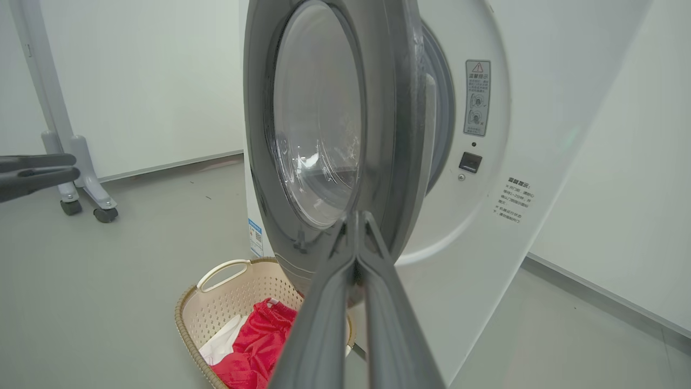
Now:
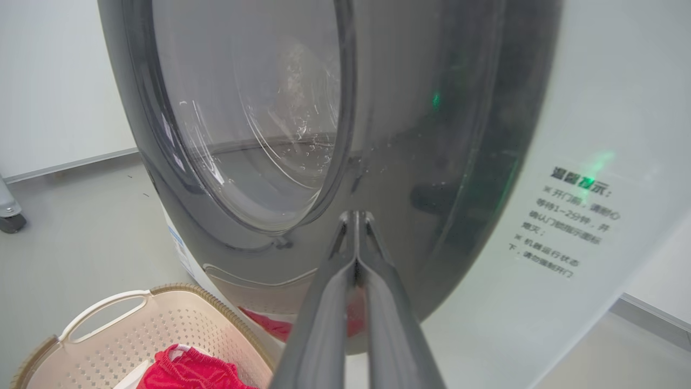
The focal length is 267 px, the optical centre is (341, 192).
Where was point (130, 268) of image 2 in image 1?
[209, 252]
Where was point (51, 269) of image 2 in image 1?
[147, 251]
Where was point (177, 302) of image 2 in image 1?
[265, 271]
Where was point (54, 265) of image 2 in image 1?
[149, 248]
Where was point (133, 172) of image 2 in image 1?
[193, 179]
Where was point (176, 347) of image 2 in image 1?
[269, 300]
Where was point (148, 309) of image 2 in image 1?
[247, 274]
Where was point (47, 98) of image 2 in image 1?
[135, 115]
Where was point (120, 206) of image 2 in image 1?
[190, 205]
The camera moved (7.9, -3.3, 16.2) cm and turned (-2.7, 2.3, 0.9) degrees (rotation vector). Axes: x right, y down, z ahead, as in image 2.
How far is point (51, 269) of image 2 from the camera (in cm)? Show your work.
In image 1: (147, 251)
Lens distortion: too large to triangulate
Estimated depth: about 58.5 cm
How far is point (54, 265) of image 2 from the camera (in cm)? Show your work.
In image 1: (149, 248)
Lens distortion: too large to triangulate
Estimated depth: about 59.6 cm
